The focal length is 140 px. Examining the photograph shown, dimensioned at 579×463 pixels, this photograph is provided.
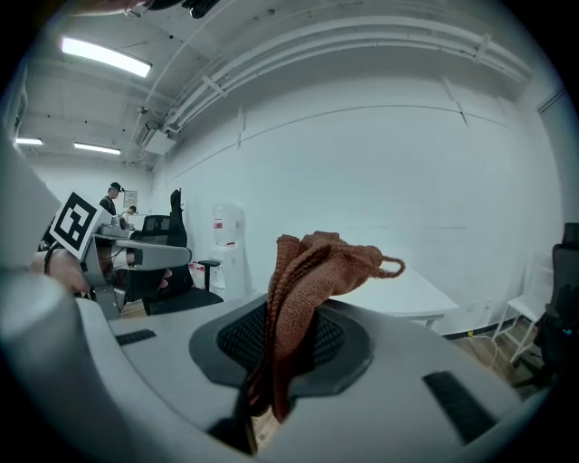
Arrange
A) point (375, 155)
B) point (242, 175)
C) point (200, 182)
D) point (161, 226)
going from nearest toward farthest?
1. point (375, 155)
2. point (161, 226)
3. point (242, 175)
4. point (200, 182)

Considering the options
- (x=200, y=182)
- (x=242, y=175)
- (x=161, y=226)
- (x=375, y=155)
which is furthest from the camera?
(x=200, y=182)

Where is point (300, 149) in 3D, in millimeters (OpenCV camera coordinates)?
(117, -751, 1212)

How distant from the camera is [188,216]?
2.090 m

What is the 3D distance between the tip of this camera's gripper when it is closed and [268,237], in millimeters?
1289

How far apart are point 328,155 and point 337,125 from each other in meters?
0.323

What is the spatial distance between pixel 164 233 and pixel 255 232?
0.961 metres

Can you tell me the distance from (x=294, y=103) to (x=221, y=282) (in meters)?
2.111

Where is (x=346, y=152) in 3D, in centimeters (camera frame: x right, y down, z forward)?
(49.3, -64.7, 104.0)

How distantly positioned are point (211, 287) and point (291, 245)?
1637 mm

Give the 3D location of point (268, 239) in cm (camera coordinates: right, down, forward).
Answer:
(-20.8, 11.9, 137.9)

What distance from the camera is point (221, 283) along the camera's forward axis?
1285 millimetres

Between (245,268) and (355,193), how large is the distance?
1.368 m

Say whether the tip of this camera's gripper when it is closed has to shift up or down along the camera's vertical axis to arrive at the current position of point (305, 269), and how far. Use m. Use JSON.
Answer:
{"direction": "up", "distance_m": 0.026}

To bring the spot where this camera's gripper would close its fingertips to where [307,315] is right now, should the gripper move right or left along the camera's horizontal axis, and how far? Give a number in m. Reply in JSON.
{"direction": "right", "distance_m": 0.018}

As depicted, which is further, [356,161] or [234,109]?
[234,109]

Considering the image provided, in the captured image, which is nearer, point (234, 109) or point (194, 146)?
point (234, 109)

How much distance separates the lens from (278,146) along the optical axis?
1.313 m

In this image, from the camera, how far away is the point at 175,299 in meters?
0.885

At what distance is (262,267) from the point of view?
140.9 cm

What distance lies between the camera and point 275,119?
1323mm

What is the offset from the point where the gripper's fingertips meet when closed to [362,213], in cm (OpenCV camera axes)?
(59.1, -16.2, 90.0)

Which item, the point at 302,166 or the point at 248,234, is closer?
the point at 302,166

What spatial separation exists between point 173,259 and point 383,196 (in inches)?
48.19

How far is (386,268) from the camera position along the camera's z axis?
0.894 m

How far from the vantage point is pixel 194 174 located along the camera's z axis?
6.647ft

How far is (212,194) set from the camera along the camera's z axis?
1.782 m
